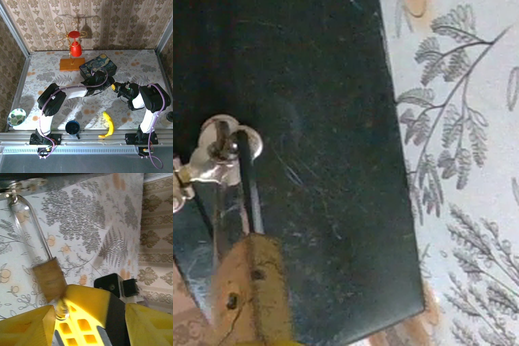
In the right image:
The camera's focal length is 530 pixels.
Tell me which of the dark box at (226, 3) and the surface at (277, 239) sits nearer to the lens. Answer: the dark box at (226, 3)
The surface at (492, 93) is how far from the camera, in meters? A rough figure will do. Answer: 0.12m
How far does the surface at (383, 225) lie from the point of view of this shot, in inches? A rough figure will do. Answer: 8in
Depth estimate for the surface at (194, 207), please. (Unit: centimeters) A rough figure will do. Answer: 16cm
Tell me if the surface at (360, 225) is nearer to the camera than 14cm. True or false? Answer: false
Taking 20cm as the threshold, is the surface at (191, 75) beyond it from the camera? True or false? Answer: false
